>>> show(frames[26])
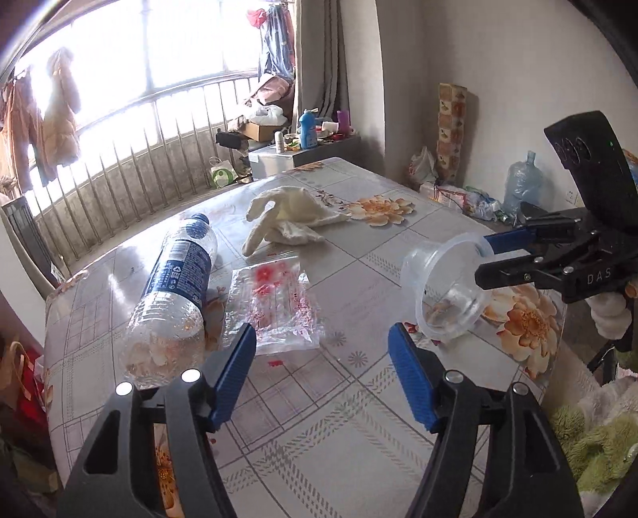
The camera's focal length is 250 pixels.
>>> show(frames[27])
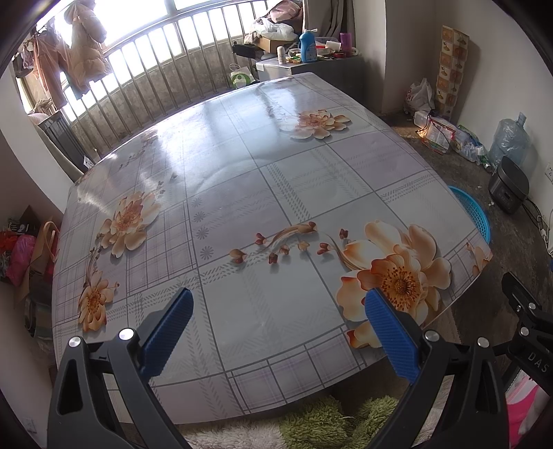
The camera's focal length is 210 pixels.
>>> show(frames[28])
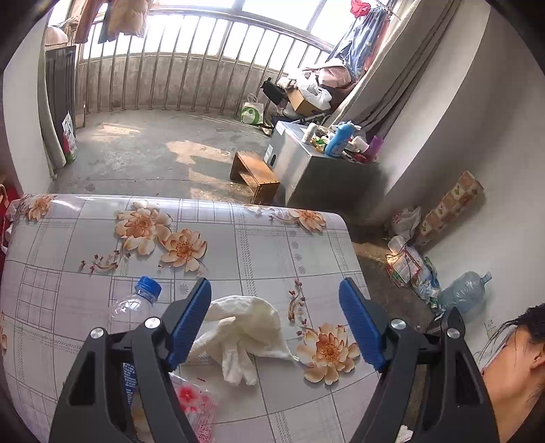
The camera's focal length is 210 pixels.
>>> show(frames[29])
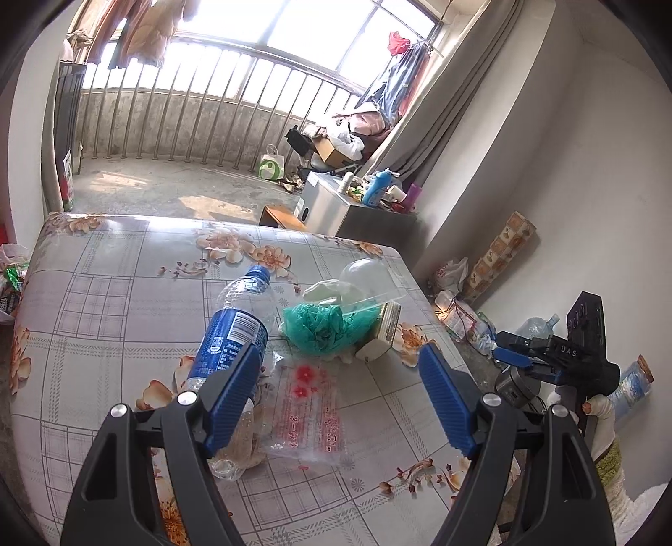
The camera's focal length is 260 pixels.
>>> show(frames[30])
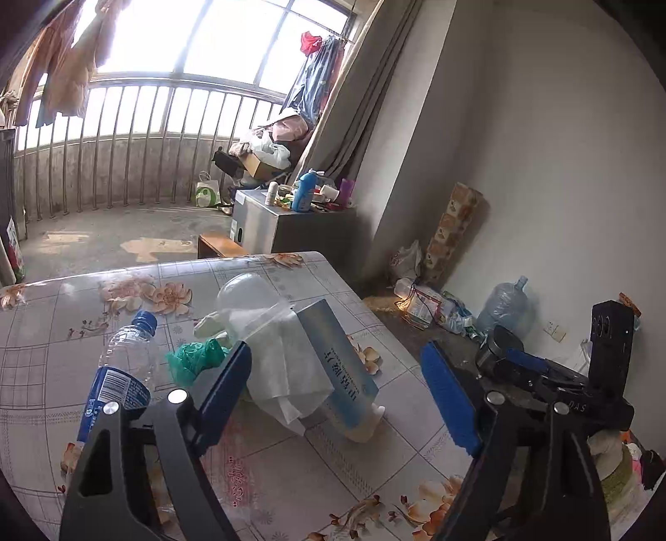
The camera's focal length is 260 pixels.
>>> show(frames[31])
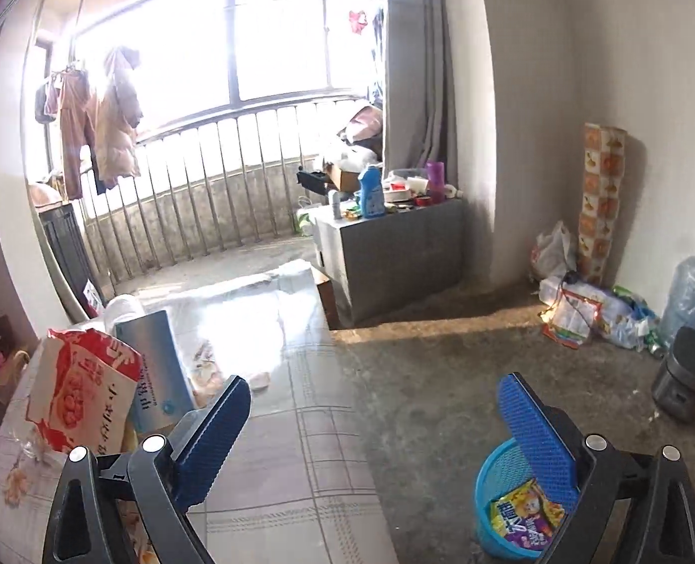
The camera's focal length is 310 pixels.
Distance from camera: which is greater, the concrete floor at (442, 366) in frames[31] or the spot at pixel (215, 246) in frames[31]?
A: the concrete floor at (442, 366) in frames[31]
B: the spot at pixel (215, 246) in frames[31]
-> B
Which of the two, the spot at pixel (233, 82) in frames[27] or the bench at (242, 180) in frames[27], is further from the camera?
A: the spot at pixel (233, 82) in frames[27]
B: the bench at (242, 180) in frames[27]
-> A
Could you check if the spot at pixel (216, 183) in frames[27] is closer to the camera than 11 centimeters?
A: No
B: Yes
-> A
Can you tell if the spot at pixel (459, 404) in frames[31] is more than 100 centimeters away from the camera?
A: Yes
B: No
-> B
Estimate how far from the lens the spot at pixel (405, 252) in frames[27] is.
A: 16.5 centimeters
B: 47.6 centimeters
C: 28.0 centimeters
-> A
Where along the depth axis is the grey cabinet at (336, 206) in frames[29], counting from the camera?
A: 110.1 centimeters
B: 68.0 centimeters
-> A
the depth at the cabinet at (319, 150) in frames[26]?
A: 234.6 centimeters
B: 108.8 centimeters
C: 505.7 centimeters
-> B
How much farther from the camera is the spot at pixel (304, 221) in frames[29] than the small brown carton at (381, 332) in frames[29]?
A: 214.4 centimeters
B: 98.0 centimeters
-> B
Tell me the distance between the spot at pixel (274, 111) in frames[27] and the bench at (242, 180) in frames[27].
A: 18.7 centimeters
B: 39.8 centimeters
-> A
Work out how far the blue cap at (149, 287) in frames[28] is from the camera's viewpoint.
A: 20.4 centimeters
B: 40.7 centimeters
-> A
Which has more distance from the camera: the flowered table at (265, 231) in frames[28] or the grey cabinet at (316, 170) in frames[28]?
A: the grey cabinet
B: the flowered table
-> A
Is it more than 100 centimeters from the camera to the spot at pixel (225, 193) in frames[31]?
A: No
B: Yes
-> B
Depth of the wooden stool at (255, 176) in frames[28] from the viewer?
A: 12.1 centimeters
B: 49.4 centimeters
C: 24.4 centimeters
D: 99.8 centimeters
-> D
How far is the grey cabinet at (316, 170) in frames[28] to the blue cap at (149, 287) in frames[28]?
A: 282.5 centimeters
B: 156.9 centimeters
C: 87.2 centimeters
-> C
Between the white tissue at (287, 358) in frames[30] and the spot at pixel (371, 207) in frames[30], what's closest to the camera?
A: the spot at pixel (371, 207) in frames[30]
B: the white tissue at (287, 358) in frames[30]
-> B
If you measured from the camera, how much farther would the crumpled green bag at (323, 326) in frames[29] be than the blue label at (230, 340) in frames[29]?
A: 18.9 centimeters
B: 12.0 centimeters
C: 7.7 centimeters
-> C
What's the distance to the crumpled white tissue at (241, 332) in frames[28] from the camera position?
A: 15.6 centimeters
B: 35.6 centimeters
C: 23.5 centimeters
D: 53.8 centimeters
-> C
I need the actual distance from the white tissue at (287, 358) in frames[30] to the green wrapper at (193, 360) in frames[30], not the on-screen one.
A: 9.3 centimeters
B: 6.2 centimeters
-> A
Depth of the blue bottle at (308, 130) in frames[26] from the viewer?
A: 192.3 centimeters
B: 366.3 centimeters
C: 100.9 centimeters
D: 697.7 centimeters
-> C
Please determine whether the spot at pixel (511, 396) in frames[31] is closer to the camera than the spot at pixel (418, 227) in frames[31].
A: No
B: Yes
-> B
